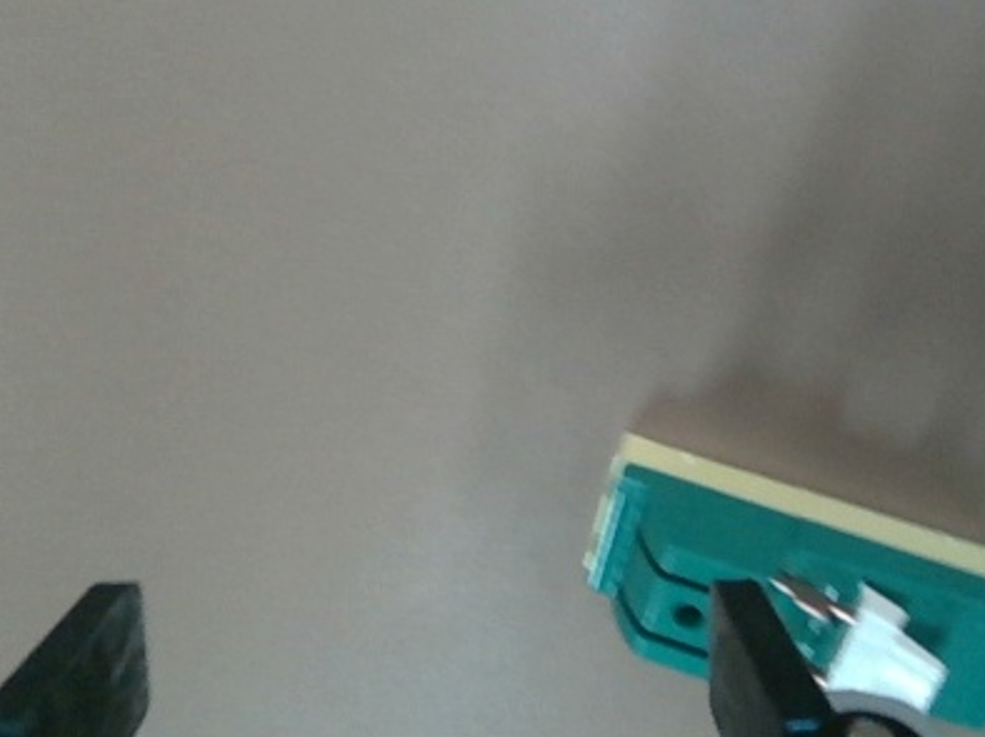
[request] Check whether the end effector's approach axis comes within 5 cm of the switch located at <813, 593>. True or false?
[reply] false
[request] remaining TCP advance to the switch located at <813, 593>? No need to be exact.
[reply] 9 cm
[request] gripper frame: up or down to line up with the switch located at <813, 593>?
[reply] down
